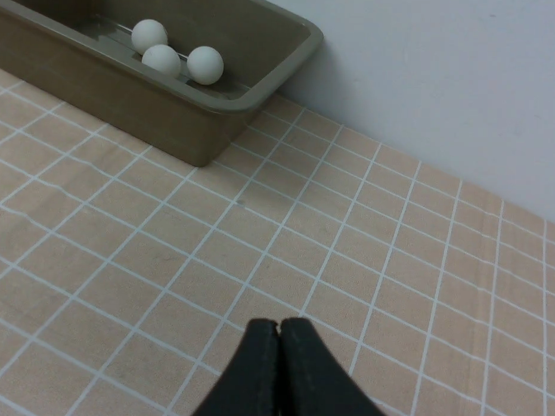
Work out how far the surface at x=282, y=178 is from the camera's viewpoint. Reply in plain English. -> The camera sees the surface at x=282, y=178 at a depth of 20.5 inches.
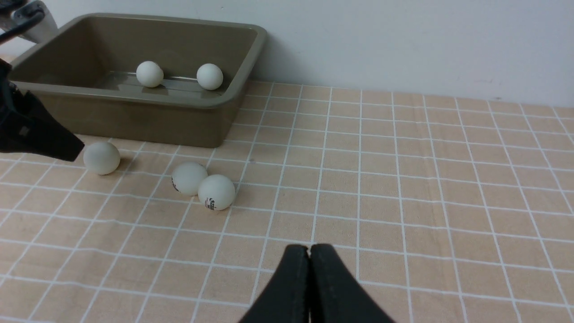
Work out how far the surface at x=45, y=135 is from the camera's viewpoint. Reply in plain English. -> The camera sees the surface at x=45, y=135 at a depth of 14.1 inches.
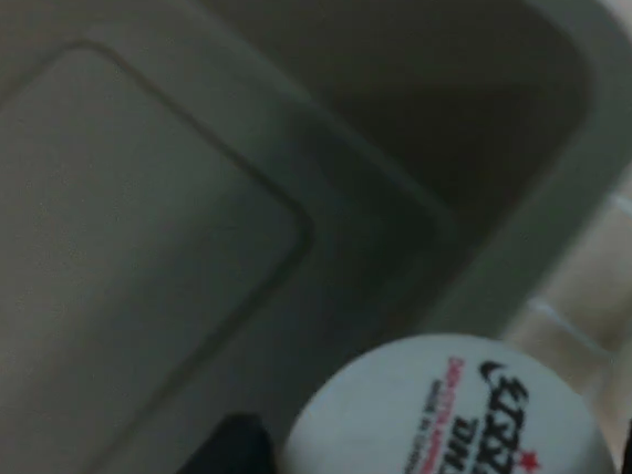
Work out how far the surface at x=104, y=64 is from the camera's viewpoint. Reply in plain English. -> The camera sees the surface at x=104, y=64 at a depth of 12.4 inches.
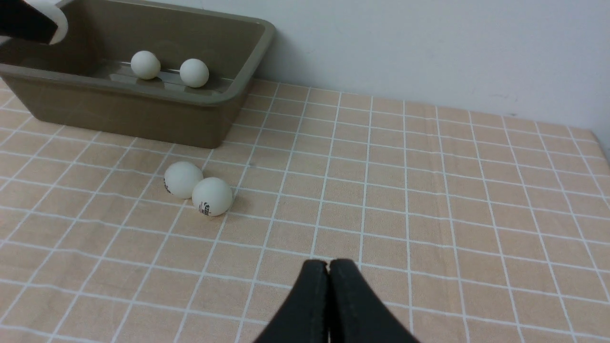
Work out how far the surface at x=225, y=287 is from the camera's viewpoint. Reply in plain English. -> The camera sees the surface at x=225, y=287 at a depth of 15.5 inches.
